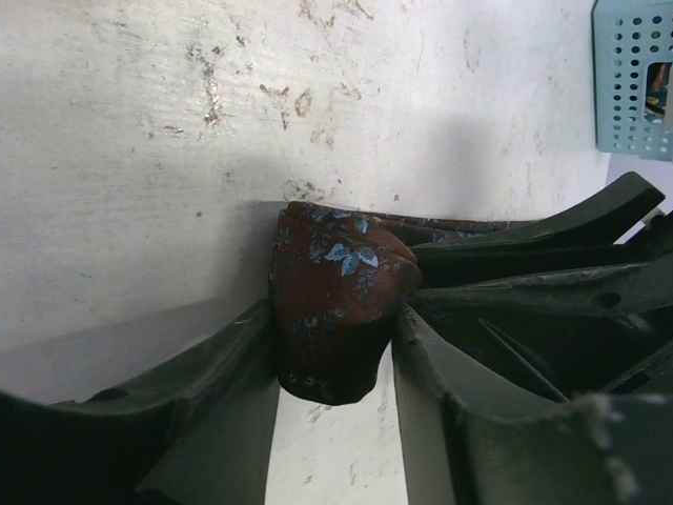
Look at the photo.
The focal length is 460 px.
Can you tell if the point at (x=49, y=337) is closer to the camera than the point at (x=599, y=238)? -> yep
Estimate how far from the lens the point at (x=299, y=472) is. I need it in cm. -> 20.2 cm
need distance the point at (x=49, y=337) to the point at (x=98, y=23)
I need it in cm. -> 7.6 cm
Measure the point at (x=501, y=184) to the point at (x=299, y=472), straight line. I need it in cm. -> 23.7 cm
depth from camera for the point at (x=501, y=184)
I need it in cm. -> 32.8 cm
which is deeper the point at (x=98, y=23) or the point at (x=460, y=127) -> the point at (x=460, y=127)
